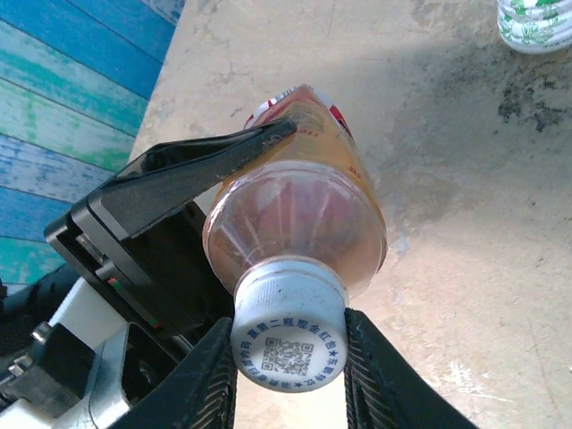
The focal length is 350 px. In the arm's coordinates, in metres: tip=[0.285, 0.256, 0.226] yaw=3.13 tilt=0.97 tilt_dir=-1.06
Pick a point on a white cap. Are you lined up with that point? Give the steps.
White cap: at (291, 343)
Going straight down, the gripper lands at: (291, 331)
Gap right in the picture ≈ 0.008 m
Gap up in the picture ≈ -0.003 m
Picture right, in the arm's axes = (cos(yaw), sin(yaw)) = (cos(3.13), sin(3.13)) = (-1.000, 0.012)
Picture up, in the arm's axes = (-sin(yaw), cos(yaw)) = (-0.012, -1.000)
Move = gap right × picture right + gap up × picture up = 0.008 × (-1.000, 0.012) + (-0.003) × (-0.012, -1.000) = (-0.008, 0.003) m
Target = tip + move = (0.285, 0.256) + (-0.008, 0.003) = (0.277, 0.259) m
Length of the move = √((-0.008)² + 0.003²) = 0.009 m
Lined up (within 0.02 m)? 0.009 < 0.02, so yes
